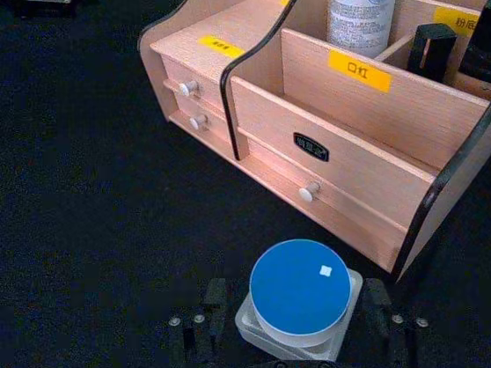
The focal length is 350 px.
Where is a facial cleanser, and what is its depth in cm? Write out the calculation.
Pixel: (361, 4)
Edge pixels: (329, 7), (392, 13)
Size in the image = √((392 − 329)² + (13 − 7)²) = 63 px
Actual size ≈ 4.4 cm
Depth = focal length × actual size ÷ size in the image = 350 × 4.4 ÷ 63 = 24.4 cm
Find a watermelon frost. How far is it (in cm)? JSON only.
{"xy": [299, 290], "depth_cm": 17.5}
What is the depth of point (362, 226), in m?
0.258
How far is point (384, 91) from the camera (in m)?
0.234
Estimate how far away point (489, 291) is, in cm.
22.7
